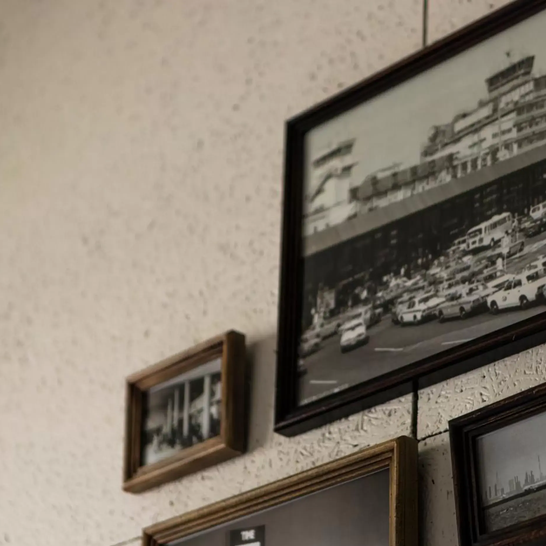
Along the camera's viewing axis, the light brown frame near x=199, y=449 is 1.86 m out.
Of the spot at pixel x=191, y=275 and the small framed black and white photo near x=543, y=464, the camera is farther from the spot at pixel x=191, y=275.
The z-distance from the camera to the spot at pixel x=416, y=28 is 1.98 m.
The spot at pixel x=108, y=22 is at a depth of 2.46 m.
The spot at pixel x=26, y=434 sits 2.14 m from the camera.
